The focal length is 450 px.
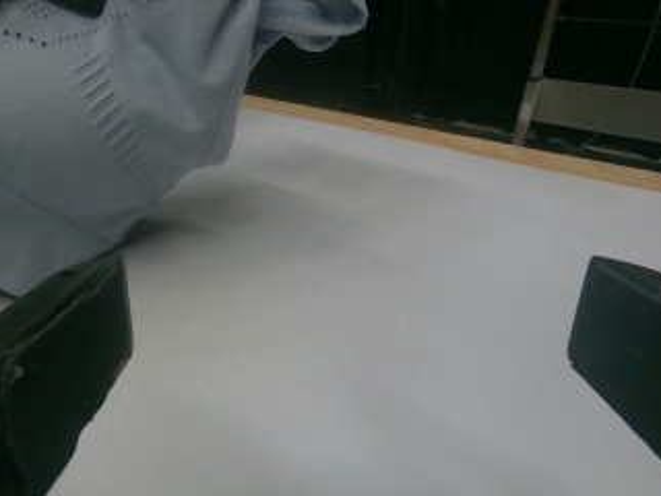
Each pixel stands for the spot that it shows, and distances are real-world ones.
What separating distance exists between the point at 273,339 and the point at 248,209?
14.7 cm

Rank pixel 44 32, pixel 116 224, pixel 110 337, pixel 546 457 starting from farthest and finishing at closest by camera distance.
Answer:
pixel 116 224
pixel 44 32
pixel 546 457
pixel 110 337

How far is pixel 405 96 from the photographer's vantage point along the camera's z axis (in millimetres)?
2049

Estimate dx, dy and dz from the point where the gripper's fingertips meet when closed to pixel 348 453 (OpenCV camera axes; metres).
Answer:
(0.006, 0.082, 0.081)

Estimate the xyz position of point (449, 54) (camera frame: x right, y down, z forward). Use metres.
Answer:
(0.512, -0.838, 1.974)

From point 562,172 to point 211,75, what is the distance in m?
0.377

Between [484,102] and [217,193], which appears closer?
[217,193]

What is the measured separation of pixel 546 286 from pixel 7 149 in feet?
1.040

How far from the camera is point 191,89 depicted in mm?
243

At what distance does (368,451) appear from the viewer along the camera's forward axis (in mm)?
194

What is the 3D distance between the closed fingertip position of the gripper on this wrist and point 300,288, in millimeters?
173

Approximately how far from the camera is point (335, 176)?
0.415m

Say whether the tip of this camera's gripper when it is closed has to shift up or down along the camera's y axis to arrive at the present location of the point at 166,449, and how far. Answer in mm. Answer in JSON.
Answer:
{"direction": "down", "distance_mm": 82}

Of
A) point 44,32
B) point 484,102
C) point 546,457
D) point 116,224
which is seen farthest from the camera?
point 484,102

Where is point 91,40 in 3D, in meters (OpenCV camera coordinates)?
(-0.123, -0.107, 0.222)

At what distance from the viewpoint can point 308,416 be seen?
20.8 cm

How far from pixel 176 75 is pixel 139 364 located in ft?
0.515

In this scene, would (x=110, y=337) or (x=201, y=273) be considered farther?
(x=201, y=273)

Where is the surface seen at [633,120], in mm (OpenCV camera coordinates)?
(992, -417, 1528)

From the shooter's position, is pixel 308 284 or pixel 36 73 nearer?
pixel 36 73

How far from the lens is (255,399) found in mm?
215

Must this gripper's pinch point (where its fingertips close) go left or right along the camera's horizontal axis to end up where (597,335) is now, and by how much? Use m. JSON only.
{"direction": "right", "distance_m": 0.046}

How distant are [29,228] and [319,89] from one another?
1854mm

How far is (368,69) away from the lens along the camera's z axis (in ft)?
6.453

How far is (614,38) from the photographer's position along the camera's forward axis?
1.559m

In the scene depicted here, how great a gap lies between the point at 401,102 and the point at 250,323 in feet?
6.432

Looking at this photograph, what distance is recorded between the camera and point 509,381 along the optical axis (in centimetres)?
22.7
